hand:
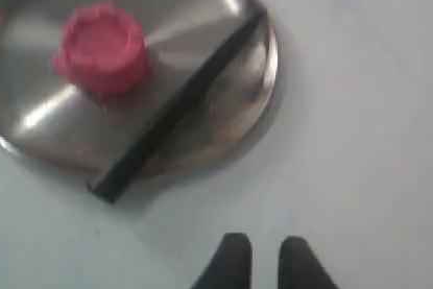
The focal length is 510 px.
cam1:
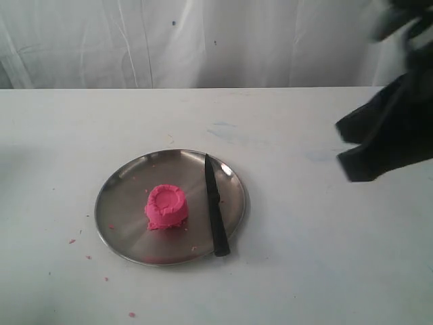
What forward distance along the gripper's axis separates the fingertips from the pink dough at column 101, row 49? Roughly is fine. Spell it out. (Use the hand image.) Thirty-five centimetres
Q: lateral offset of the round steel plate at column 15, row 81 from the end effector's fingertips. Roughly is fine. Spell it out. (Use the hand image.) Twenty-three centimetres to the left
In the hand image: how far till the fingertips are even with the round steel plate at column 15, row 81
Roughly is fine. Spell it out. Thirty-six centimetres
